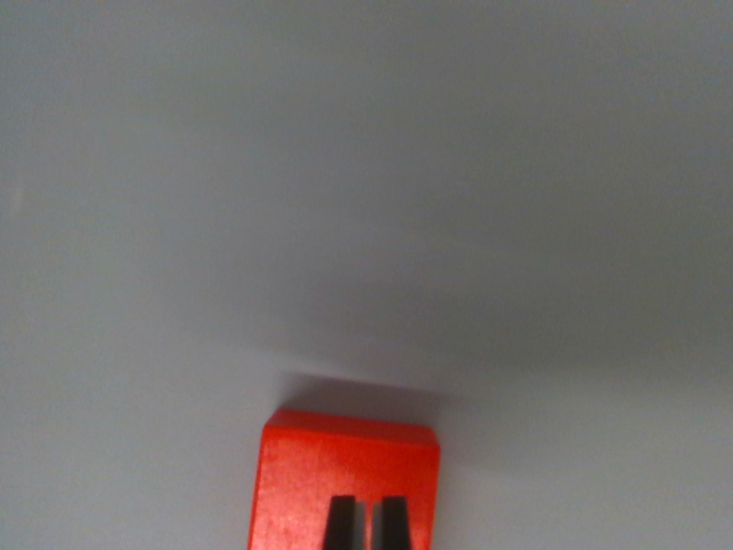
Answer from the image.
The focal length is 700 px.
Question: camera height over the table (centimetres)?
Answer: around 19.1 cm

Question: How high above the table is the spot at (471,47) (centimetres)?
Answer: around 0.0 cm

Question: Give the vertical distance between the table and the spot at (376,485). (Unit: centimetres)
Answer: around 2.2 cm

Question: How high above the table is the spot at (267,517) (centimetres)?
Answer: around 2.2 cm

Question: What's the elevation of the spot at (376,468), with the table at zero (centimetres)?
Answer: around 2.2 cm

